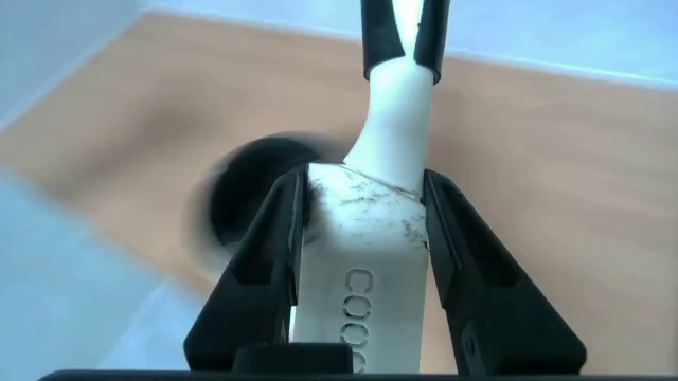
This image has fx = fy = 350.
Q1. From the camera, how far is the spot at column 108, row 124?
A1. 81.1 cm or so.

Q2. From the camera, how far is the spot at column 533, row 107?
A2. 59.2 cm or so.

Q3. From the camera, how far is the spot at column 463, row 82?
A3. 64.5 cm or so.

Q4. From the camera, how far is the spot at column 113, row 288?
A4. 119.4 cm or so.

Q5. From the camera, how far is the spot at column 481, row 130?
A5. 58.3 cm or so.

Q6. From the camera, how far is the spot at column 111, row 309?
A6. 121.2 cm or so.

